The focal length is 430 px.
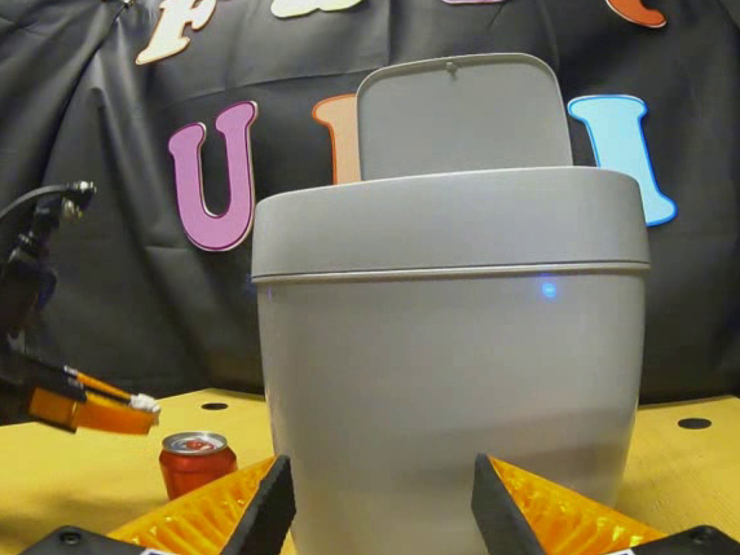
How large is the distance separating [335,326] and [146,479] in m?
0.407

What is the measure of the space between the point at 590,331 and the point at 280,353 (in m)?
0.139

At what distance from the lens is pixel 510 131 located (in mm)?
315

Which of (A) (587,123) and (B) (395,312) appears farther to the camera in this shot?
(A) (587,123)

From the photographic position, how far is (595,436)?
0.144 metres

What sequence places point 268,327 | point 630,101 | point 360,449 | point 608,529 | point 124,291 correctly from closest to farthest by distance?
point 608,529 < point 360,449 < point 268,327 < point 630,101 < point 124,291

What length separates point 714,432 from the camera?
41.1cm

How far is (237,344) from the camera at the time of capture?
2.681 feet

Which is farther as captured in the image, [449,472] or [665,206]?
[665,206]

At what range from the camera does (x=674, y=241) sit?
561 mm

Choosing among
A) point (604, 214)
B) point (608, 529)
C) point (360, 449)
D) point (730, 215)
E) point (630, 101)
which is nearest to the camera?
point (608, 529)

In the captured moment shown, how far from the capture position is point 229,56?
0.754m

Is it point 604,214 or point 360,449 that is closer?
point 604,214

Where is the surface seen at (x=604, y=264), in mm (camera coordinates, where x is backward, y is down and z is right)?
(-144, -6, 92)

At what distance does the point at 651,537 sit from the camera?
0.069 m

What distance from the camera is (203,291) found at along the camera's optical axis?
0.805 metres

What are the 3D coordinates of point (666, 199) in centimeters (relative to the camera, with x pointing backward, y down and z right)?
(-57.3, -15.8, 51.6)

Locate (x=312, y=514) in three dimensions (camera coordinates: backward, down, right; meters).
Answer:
(-0.181, 0.140, -0.032)

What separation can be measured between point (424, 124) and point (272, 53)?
59.6cm

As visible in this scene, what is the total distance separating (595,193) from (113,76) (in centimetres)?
112.3

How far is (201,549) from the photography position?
7.5cm

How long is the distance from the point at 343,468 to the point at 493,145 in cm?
29.7

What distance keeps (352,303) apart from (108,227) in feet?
2.838
